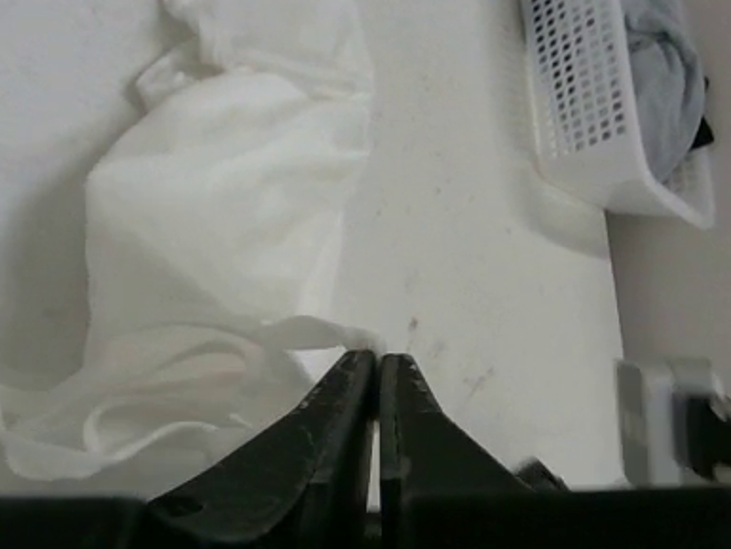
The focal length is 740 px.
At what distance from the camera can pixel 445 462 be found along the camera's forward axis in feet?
0.290

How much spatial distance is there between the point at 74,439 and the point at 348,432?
0.744 ft

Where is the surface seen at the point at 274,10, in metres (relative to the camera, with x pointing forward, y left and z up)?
(0.419, 0.051, 0.148)

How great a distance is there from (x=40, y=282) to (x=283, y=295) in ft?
0.381

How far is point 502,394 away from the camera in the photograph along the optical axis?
0.557 meters

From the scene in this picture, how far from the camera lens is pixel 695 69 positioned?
779mm

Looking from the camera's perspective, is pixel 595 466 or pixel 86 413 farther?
pixel 595 466

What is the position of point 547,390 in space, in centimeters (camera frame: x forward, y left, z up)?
(61.7, -15.4, -9.8)

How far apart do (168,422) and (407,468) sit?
256mm

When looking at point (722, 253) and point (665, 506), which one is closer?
point (665, 506)

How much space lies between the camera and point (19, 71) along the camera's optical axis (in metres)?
0.303

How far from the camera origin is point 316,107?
1.329ft

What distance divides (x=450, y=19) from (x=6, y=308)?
0.435m

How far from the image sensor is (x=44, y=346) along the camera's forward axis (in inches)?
11.44

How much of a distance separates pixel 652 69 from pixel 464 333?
0.415 metres

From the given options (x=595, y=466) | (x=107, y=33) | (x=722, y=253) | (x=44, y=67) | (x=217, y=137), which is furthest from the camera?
(x=722, y=253)

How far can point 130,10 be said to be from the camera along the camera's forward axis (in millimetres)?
351

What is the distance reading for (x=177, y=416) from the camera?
0.328m

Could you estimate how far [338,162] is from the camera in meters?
0.406

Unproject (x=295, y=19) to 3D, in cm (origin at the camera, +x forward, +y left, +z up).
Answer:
(42.1, 3.9, 14.3)

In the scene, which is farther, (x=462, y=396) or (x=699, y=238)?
(x=699, y=238)

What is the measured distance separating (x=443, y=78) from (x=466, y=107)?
34 mm

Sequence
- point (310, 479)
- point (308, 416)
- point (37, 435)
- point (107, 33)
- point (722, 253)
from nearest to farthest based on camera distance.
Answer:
1. point (310, 479)
2. point (308, 416)
3. point (37, 435)
4. point (107, 33)
5. point (722, 253)
